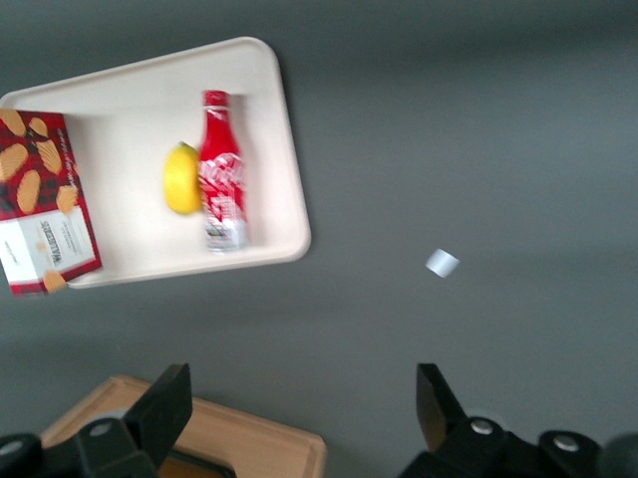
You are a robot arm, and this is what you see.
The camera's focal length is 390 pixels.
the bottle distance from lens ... 43.0 centimetres
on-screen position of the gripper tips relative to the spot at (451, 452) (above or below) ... above
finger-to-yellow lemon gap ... 33.9 centimetres
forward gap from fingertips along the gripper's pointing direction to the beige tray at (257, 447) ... 31.5 centimetres
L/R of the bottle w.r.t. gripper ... left
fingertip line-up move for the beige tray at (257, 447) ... 7.8 centimetres to the left and 26.3 centimetres down
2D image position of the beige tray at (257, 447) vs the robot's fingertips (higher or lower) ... lower
